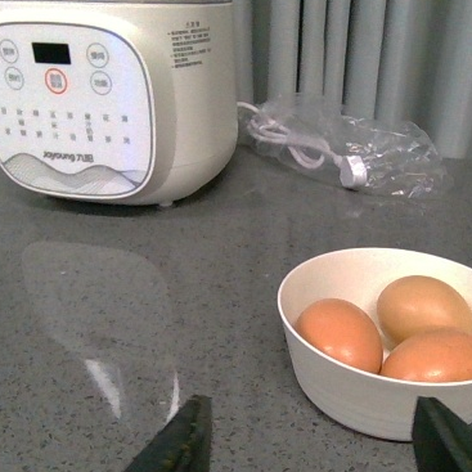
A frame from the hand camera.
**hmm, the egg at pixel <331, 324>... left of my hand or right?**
right

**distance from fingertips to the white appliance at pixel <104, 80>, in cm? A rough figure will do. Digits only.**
35

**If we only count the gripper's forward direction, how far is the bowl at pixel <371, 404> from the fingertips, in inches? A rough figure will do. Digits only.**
3

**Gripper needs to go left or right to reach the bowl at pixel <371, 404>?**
right

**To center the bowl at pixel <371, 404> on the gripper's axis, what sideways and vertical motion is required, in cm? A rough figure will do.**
right 4; down 7

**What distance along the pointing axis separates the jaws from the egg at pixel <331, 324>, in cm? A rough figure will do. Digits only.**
12

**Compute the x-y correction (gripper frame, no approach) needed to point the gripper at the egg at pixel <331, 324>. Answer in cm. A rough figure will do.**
right 2; down 6

